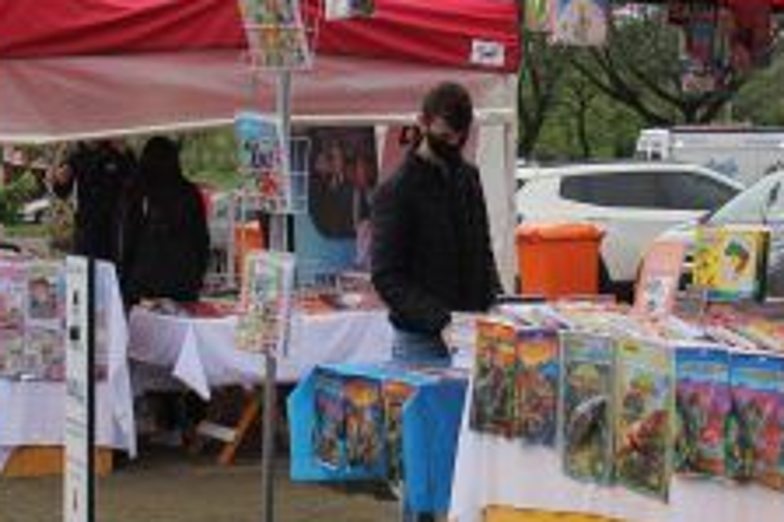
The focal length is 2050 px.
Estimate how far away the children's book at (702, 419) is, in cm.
505.5
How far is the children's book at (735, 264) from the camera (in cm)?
610.5
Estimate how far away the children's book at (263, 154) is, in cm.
714.1
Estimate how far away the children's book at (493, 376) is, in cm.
592.6
